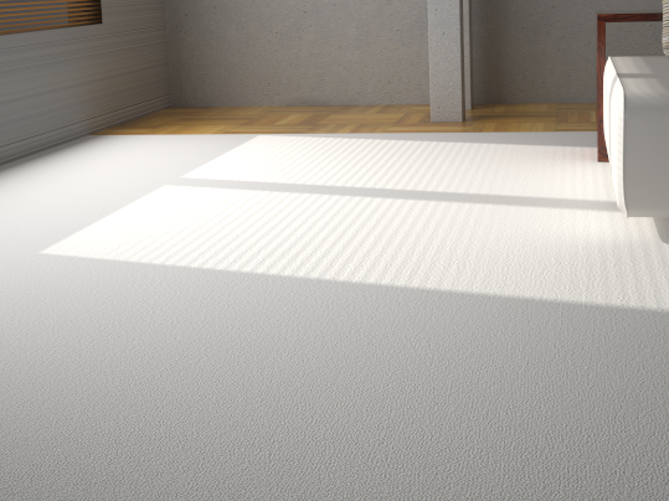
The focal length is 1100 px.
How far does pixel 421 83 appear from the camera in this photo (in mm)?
7698

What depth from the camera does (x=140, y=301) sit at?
3319 millimetres

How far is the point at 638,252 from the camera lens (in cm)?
357

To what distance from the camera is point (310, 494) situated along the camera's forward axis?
2.07 meters

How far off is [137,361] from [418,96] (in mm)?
5202

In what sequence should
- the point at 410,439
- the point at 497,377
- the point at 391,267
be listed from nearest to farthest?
the point at 410,439
the point at 497,377
the point at 391,267

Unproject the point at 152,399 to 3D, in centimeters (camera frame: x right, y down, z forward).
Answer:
(-40, 33, 257)

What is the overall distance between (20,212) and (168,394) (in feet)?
7.55

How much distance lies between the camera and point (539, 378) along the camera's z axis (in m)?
2.55

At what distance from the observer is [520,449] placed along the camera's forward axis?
2.20 meters

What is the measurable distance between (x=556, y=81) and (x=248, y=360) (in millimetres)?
5224

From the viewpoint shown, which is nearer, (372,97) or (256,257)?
(256,257)

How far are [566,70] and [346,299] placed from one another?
15.5 feet

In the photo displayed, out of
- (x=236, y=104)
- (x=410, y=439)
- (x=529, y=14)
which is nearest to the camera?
(x=410, y=439)

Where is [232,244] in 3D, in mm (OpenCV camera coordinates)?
(-356, -23, 3941)

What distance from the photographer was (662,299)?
3071 millimetres

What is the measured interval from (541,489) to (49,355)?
1410mm

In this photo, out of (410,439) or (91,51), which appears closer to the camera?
(410,439)

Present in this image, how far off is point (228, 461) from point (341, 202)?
2.41 metres

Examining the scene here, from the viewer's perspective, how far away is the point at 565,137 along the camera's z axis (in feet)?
19.7

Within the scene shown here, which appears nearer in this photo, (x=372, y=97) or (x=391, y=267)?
(x=391, y=267)

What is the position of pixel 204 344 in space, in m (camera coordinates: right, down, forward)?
(-0.33, 0.24, 2.92)

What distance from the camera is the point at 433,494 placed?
6.70ft
